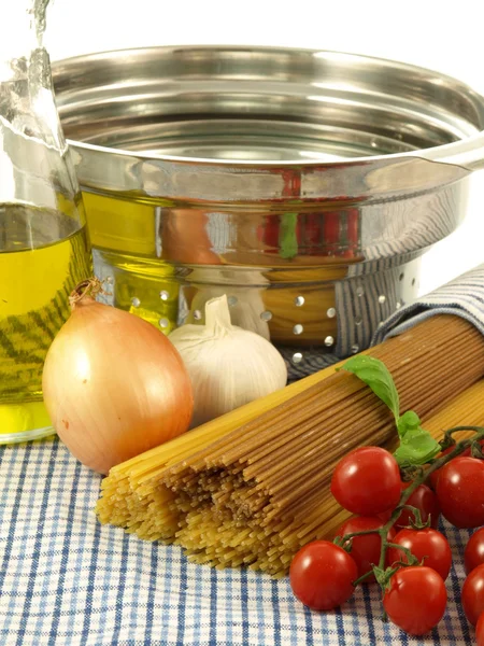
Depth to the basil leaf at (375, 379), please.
~0.782 m
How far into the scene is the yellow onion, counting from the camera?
~0.753 m
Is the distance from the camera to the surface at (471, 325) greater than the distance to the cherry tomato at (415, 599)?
Yes
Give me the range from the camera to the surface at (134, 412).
~0.756 m
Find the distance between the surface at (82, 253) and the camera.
~0.815 m
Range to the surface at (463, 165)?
~0.817 m
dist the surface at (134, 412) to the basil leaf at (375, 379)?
~0.118 m
